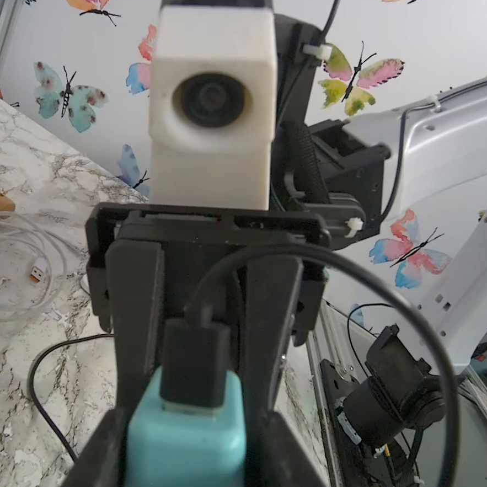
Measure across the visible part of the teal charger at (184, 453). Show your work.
Real span ~ 2.3 cm
Opposite edges: (126, 452), (244, 456)
Apparent span = sqrt((244 - 126)**2 + (456 - 452)**2) = 118 px
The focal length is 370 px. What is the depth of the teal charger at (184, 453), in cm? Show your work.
Depth = focal length * real span / apparent span = 370 * 2.3 / 118 = 7.2 cm
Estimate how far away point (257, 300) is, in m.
0.118
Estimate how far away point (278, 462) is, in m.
0.071
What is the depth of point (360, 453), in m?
0.445
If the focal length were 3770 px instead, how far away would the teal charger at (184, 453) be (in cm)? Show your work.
Depth = focal length * real span / apparent span = 3770 * 2.3 / 118 = 73.5 cm
